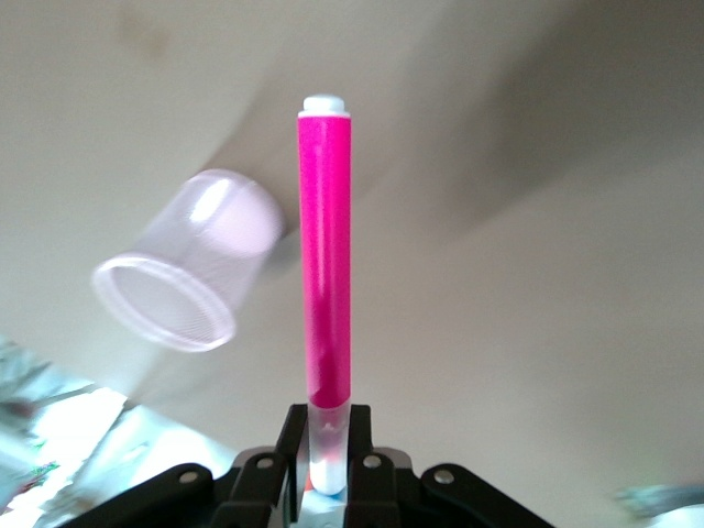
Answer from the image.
- Could you tell me the width of the pink marker?
- roughly 0.013 meters
- What's the distance from my viewpoint to the pink marker?
- roughly 0.098 meters
